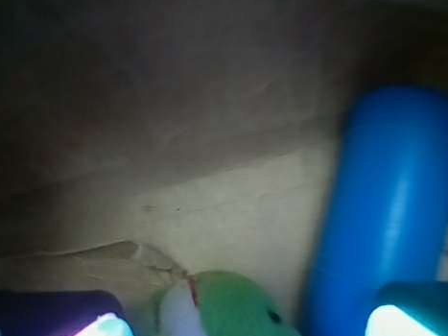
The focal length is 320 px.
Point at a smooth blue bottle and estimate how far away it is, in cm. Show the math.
Pixel: (391, 204)
Endpoints: (319, 246), (436, 273)
Apparent span = √((436 - 319)² + (273 - 246)²) = 120 px
Actual span ≈ 3.3 cm
Depth = focal length × actual span / apparent span = 320 × 3.3 / 120 = 8.8 cm
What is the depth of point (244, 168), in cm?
10.9
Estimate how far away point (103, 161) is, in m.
0.10
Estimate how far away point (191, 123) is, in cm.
9.6
